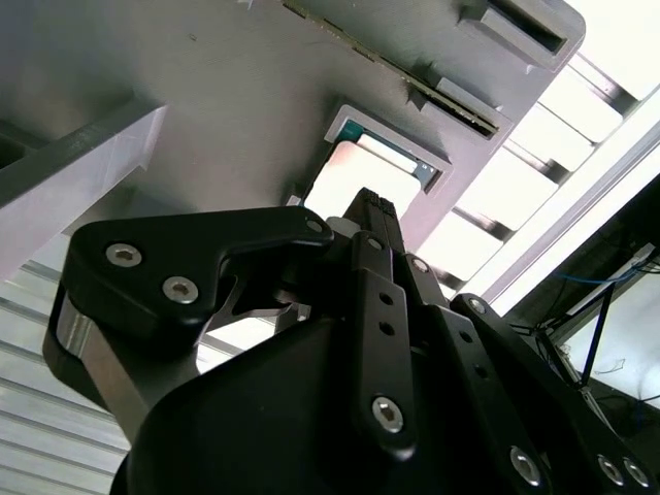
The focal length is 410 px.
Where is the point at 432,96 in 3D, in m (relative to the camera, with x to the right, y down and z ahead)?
(0.039, -0.057, 0.155)

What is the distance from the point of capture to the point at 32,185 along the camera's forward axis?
4.24 inches

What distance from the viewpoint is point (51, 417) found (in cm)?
31.3

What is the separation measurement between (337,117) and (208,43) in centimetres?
6.1

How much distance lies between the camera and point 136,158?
7.12 inches

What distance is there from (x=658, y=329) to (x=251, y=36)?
148.4 centimetres

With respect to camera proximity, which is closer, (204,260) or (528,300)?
(204,260)

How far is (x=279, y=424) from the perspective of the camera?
63mm

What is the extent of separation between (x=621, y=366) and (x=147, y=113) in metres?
1.57

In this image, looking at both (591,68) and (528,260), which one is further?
(528,260)

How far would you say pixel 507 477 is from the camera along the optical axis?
6.3 cm

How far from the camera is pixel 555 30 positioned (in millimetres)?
142

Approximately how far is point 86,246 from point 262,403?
0.04 metres

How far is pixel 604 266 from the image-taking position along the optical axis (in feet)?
3.92

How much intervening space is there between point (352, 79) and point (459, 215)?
0.299 feet

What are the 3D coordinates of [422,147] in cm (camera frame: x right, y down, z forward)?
(4.1, -4.3, 17.8)

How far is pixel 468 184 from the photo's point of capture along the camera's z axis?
198 mm

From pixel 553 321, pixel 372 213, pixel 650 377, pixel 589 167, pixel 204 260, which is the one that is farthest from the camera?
pixel 650 377

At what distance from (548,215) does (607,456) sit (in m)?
0.16

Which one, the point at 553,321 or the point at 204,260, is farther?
the point at 553,321

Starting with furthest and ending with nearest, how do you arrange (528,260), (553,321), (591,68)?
(553,321), (528,260), (591,68)

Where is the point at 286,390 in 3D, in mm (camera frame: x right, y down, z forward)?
(-7, 25, 69)

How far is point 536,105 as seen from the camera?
184mm
